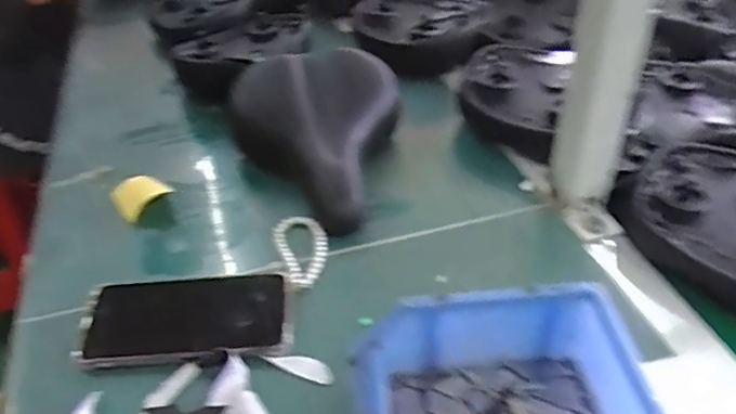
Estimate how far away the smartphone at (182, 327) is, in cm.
51.6
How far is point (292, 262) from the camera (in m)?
0.584
